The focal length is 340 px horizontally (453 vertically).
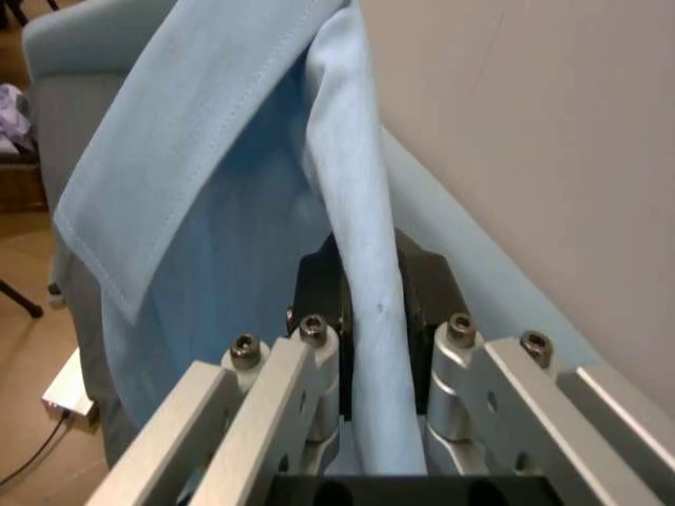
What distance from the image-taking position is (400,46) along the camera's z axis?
77.8 centimetres

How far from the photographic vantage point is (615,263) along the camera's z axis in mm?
543

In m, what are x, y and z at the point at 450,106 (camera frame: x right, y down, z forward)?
(0.247, -0.233, 0.712)

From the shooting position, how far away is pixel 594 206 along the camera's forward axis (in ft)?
1.815

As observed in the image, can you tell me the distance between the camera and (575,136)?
1.832ft

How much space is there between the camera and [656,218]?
1.639ft

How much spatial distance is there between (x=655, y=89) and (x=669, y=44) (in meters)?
0.042

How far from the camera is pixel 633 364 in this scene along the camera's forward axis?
1.777ft

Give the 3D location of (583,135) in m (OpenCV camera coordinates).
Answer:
(0.409, -0.146, 0.550)

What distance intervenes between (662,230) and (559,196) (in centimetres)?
13.9

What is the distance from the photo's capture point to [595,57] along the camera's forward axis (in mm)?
524

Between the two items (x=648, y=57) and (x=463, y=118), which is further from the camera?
(x=463, y=118)

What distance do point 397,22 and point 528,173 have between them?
38.9 centimetres

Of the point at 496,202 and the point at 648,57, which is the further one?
the point at 496,202

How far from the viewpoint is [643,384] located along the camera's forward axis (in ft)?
1.759

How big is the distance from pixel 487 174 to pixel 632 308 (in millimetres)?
287

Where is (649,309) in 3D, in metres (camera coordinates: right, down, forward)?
(0.490, 0.063, 0.520)

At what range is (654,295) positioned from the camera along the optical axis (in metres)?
0.514

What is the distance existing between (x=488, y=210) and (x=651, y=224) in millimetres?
246

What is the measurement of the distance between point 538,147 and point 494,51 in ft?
0.521
